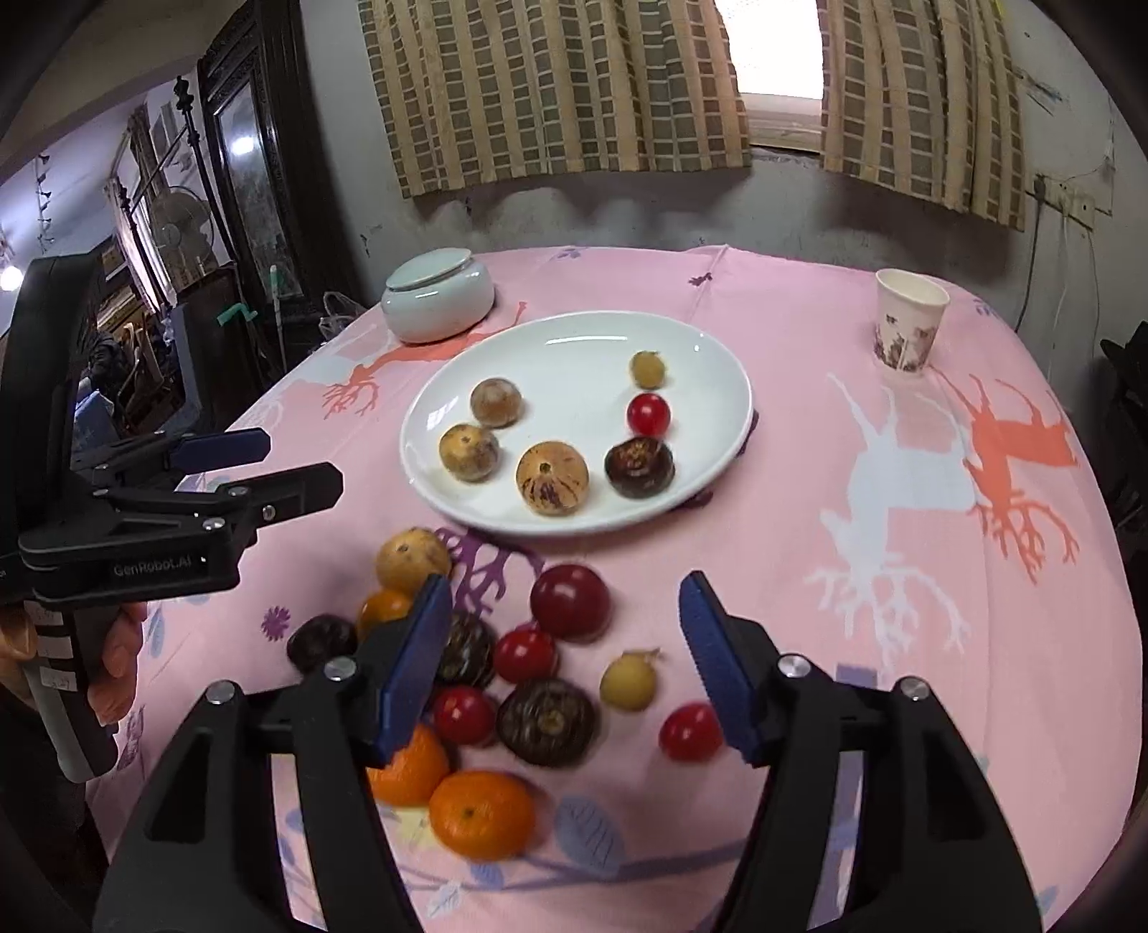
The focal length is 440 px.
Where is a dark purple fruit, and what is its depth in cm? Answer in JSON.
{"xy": [639, 468], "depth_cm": 25.4}
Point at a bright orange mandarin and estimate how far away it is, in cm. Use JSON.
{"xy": [480, 811], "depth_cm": 13.3}
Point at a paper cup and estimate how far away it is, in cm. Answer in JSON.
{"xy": [910, 303], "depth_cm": 25.4}
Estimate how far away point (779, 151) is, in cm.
67.9
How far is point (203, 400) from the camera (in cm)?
142.0
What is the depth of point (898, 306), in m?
0.27
